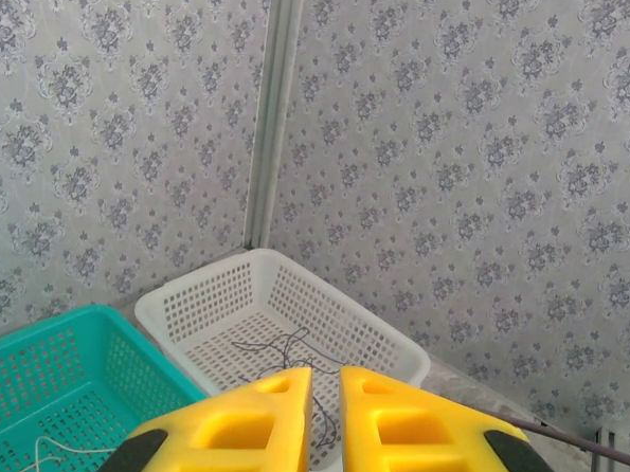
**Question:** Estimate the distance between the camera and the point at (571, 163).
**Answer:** 0.564 m

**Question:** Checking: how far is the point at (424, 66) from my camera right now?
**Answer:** 0.631 m

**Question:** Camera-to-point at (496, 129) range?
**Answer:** 0.604 m

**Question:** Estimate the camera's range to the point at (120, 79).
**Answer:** 0.547 m

